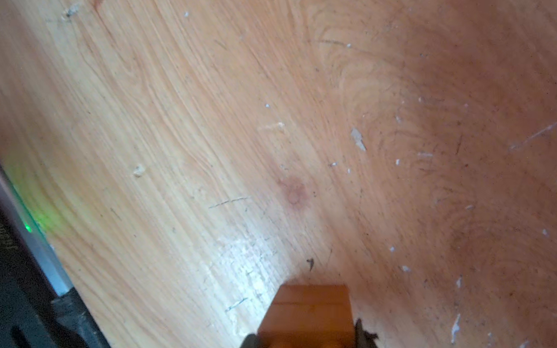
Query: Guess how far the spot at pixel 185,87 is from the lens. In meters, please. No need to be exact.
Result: Close to 0.14 m.
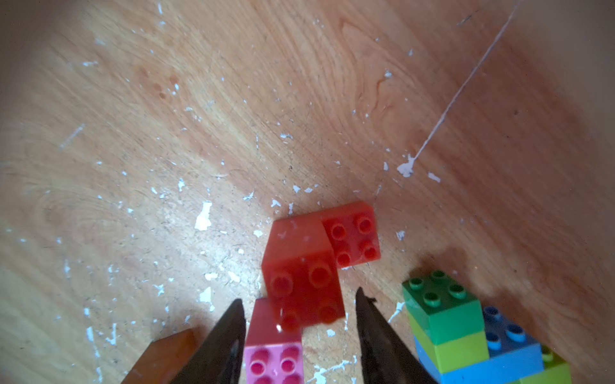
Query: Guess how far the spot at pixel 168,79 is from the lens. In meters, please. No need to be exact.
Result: Close to 0.13 m.
